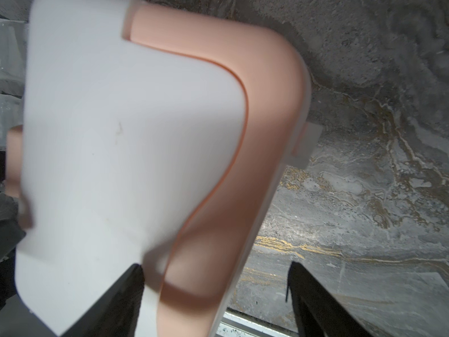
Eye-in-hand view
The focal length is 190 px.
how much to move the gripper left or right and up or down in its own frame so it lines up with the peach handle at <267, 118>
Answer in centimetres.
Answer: Right by 1.6 cm, up by 7.2 cm
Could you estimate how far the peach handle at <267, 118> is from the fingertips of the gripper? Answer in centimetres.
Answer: Approx. 7.4 cm
